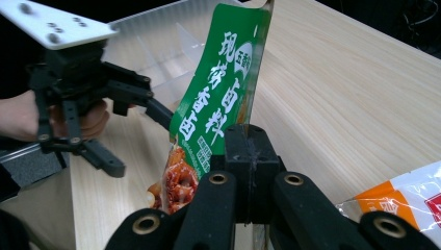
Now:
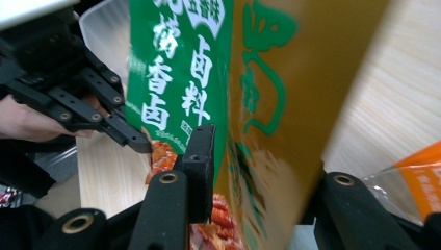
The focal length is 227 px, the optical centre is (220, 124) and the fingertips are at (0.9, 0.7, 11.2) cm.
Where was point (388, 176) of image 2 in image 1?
[350, 205]
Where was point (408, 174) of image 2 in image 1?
[363, 204]
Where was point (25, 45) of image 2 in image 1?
[74, 61]
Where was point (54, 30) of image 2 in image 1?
[94, 51]
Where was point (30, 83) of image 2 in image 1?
[61, 91]
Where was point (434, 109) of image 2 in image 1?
[381, 157]
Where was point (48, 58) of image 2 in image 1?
[81, 72]
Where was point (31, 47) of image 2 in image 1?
[75, 63]
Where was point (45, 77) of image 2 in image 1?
[75, 88]
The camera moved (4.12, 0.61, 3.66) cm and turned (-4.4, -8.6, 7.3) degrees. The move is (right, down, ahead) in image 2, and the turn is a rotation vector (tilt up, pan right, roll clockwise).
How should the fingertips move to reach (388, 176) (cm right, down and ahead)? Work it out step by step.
Match in image 1: (350, 205)
Lens distortion: small
With the camera's turn undone = (350, 205) rotated by (4.4, 8.6, -7.3) degrees = (405, 173)
Shift in x = 405 - 388 = 17 px
Pixels from centre = 405 - 220 = 185 px
Depth = (focal length * move right - pixels from centre * move ahead) / shift = (227 * 4.12 - 185 * 3.66) / 17 = (935.24 - 677.1) / 17 = 258.14 / 17 = 15.2 cm
Right of the camera: about 11.4 cm
Down from the camera: about 3.5 cm
Offset = (right, down, depth) - fingertips = (11.4, 3.5, 15.2) - (0.9, 0.7, 11.2) = (10.5, 2.8, 4.0) cm
Between the fingers? no
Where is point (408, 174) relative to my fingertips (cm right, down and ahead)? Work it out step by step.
Match in image 1: (363, 204)
Lens distortion: small, but there's too little parallax to triangulate reliably
Depth by eye: about 13.8 cm
Right of the camera: about 11.6 cm
Down from the camera: about 3.0 cm
Offset = (right, down, depth) - fingertips = (11.6, 3.0, 13.8) - (0.9, 0.7, 11.2) = (10.7, 2.3, 2.6) cm
Between the fingers? no
